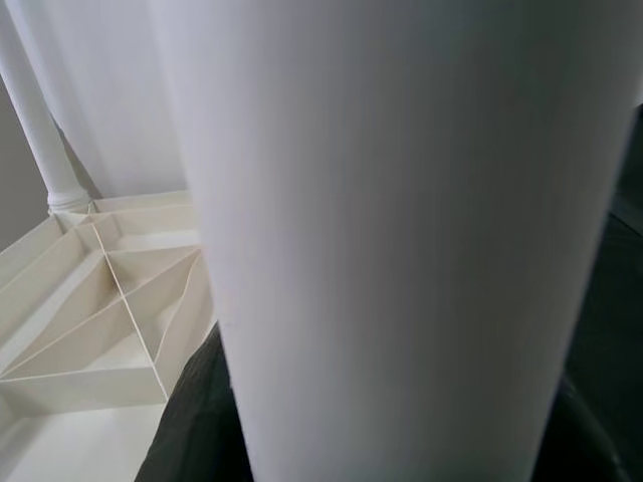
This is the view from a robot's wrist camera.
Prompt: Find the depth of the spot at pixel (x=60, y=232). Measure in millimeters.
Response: 543 mm from the camera.

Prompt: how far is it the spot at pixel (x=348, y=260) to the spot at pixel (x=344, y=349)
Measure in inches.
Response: I get 0.5 in.

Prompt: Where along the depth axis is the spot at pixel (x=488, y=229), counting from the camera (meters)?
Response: About 0.049 m from the camera.

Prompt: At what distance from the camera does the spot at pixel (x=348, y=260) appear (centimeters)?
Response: 5.1 cm from the camera.

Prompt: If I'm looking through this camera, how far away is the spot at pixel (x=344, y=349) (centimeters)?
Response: Approximately 5.6 cm.

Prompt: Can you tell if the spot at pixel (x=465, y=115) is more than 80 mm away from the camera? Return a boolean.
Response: False

